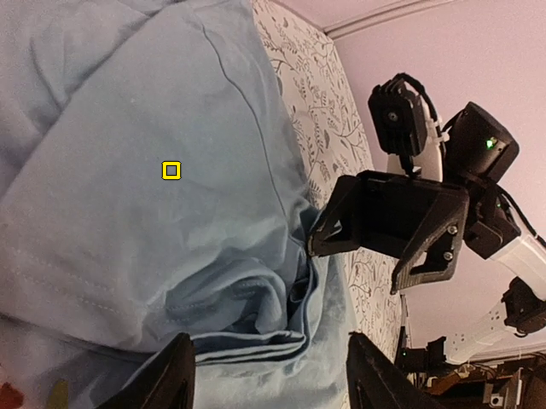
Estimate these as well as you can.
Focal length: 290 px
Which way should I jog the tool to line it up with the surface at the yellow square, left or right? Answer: Left.
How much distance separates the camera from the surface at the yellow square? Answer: Approximately 147mm.
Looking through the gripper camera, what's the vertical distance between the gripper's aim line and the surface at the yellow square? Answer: Up: 38mm.
